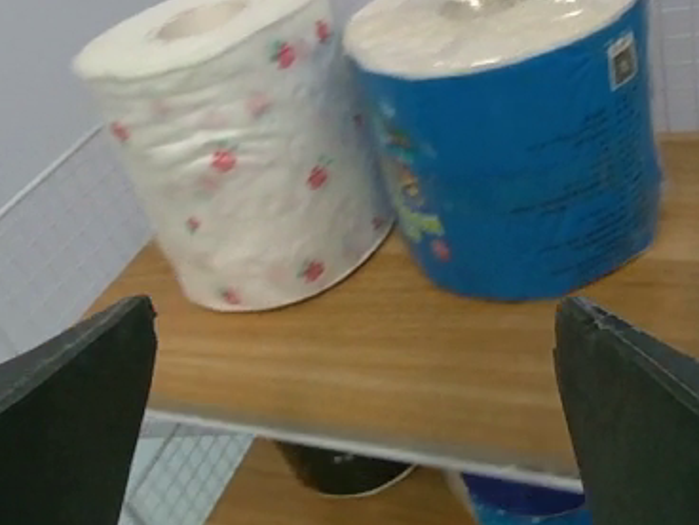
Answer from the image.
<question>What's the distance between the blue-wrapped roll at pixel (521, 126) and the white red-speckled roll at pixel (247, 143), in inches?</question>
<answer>4.1 inches.</answer>
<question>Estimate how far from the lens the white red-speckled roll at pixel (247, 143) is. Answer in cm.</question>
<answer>28.3 centimetres.</answer>
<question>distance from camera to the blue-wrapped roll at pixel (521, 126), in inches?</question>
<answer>9.5 inches.</answer>
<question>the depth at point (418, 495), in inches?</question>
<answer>16.5 inches.</answer>
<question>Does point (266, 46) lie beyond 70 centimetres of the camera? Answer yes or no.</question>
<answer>No.</answer>
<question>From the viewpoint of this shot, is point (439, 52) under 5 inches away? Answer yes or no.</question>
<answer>No.</answer>
